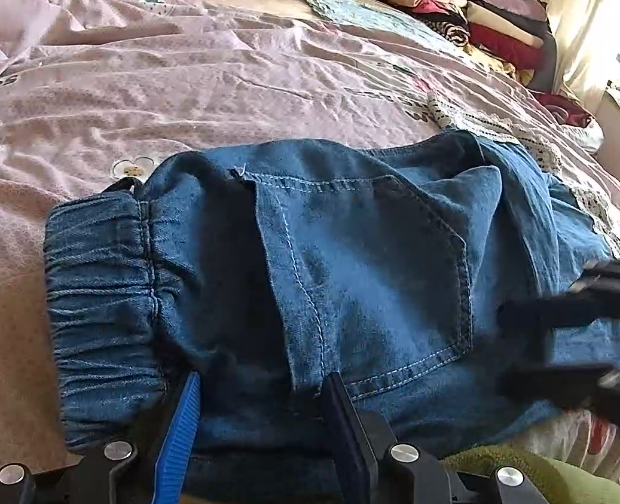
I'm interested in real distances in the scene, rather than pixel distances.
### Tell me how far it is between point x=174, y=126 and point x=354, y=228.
16cm

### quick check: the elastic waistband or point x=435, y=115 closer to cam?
The elastic waistband

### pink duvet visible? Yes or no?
Yes

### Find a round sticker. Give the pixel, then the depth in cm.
No round sticker in this image

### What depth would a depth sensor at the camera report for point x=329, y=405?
10cm

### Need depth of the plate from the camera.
Not in the image

